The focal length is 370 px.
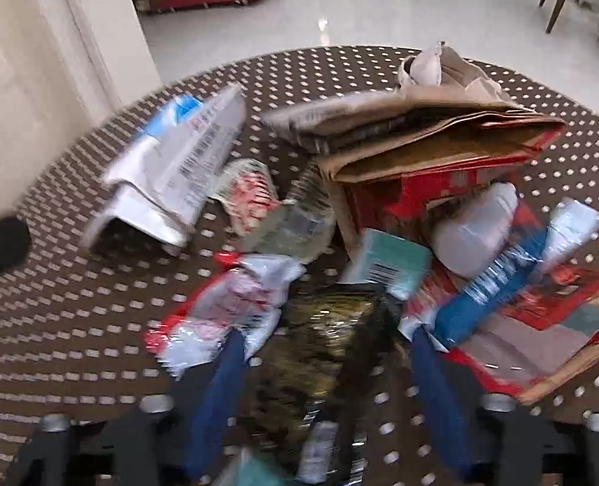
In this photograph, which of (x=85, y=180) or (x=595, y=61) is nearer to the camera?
(x=85, y=180)

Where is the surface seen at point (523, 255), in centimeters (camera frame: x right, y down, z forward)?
(9.9, 0.5, 14.2)

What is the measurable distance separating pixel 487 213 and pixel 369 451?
4.32 inches

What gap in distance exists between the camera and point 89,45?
1.271m

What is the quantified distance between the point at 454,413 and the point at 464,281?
0.085 metres

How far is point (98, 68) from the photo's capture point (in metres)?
1.366

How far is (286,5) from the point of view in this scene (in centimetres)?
247.1

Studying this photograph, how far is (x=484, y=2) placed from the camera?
90.96 inches

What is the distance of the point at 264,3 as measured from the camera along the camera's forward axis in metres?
2.575

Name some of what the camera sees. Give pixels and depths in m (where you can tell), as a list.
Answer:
- folded brown paper bag (439, 137): 0.138 m
- crinkled black-and-gold foil wrapper (319, 348)
- red-and-white pouch (220, 318): 0.157 m
- blue tube (492, 290): 0.136 m

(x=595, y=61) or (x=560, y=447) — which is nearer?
(x=560, y=447)

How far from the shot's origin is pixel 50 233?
0.221 meters

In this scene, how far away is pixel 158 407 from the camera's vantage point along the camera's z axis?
0.081 metres

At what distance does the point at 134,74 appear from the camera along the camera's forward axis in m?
1.534

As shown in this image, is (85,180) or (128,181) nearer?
(128,181)

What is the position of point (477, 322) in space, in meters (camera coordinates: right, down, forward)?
(0.071, 0.032, 0.132)

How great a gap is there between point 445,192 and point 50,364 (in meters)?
0.219

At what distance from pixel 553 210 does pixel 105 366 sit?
0.819 feet
